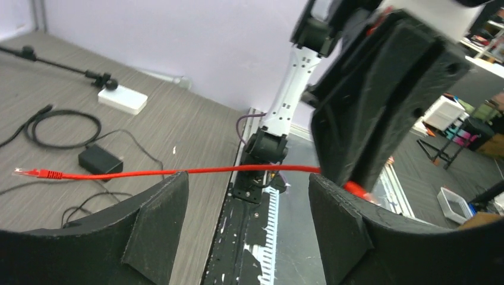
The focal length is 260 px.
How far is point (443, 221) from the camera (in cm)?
254.7
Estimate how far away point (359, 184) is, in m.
0.168
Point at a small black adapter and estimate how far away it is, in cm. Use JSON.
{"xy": [98, 161], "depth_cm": 49.6}
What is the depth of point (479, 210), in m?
2.783
